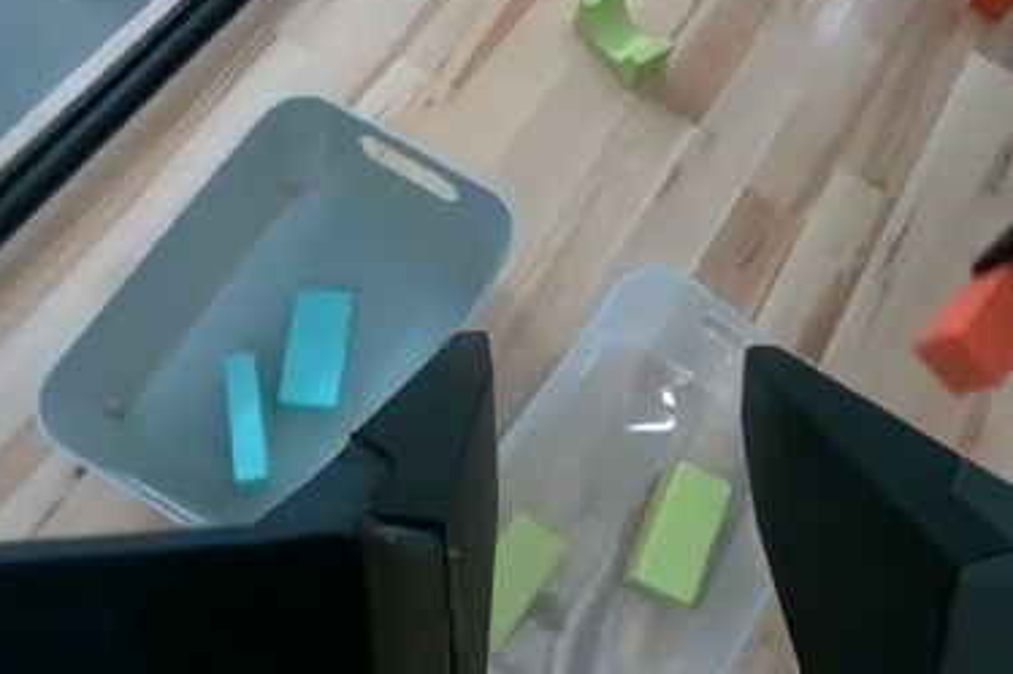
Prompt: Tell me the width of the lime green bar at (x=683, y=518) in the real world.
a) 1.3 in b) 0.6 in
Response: a

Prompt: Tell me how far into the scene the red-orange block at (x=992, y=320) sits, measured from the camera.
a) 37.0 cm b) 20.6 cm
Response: a

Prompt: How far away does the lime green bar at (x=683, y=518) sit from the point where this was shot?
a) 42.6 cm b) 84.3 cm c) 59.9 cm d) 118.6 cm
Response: a

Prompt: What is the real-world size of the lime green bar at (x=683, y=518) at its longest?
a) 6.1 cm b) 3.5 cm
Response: a

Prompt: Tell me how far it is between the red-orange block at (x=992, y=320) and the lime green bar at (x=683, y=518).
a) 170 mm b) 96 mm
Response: a

